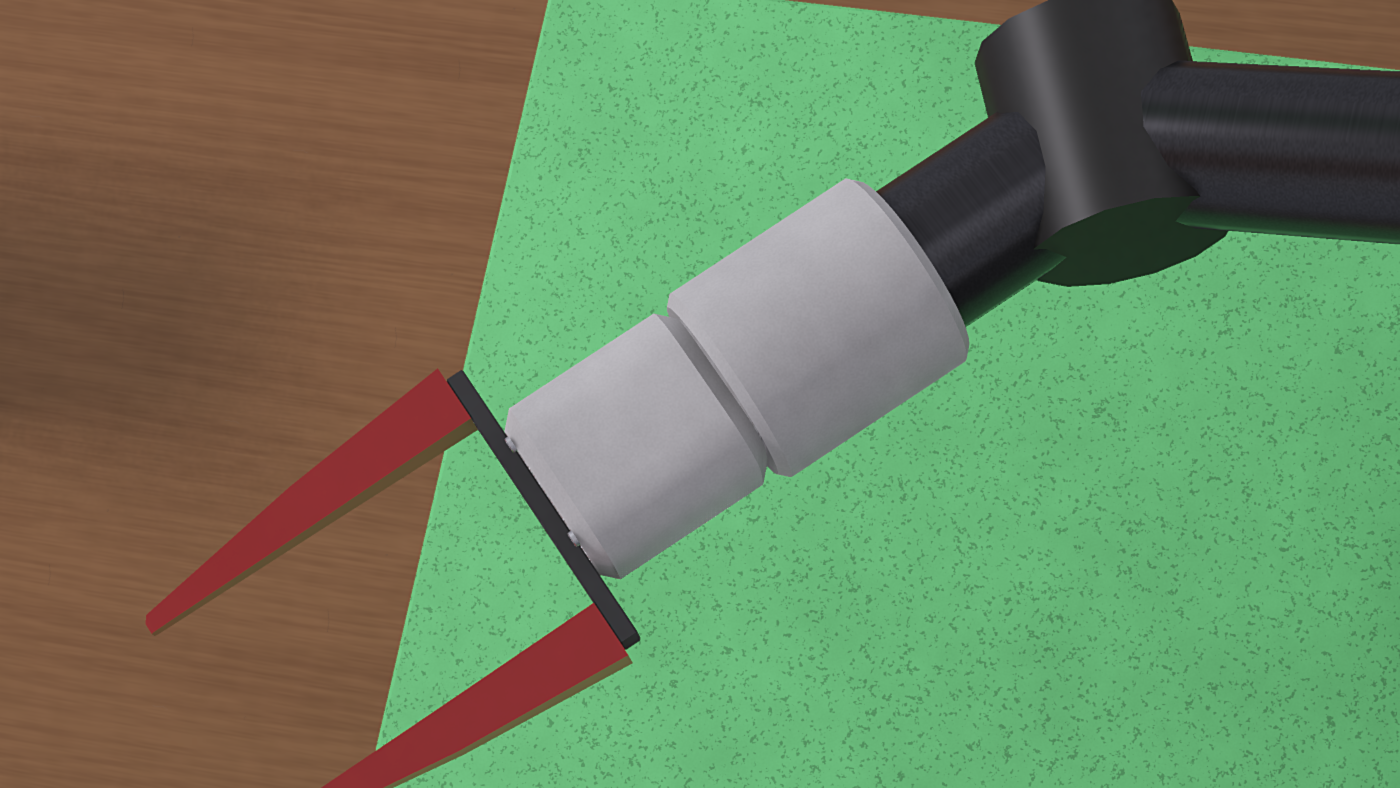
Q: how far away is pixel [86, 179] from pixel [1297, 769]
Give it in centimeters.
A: 141.1
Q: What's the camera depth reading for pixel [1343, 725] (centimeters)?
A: 110.2
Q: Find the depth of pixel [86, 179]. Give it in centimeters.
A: 228.4
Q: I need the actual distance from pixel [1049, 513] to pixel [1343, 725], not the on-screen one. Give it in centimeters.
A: 13.8
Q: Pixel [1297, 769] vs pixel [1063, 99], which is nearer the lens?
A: pixel [1063, 99]
